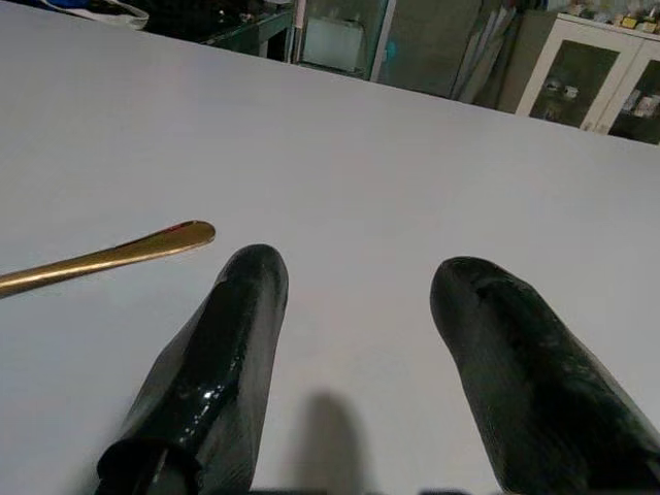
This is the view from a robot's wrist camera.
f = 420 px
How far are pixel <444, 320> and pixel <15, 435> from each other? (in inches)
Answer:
approx. 4.2 inches
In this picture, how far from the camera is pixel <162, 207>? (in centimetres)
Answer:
approx. 19.9 centimetres
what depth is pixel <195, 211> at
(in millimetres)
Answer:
approx. 202 millimetres
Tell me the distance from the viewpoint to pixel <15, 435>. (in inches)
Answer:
approx. 4.0 inches
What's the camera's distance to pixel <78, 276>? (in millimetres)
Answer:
approx. 152 millimetres
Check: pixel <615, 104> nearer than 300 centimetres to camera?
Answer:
yes
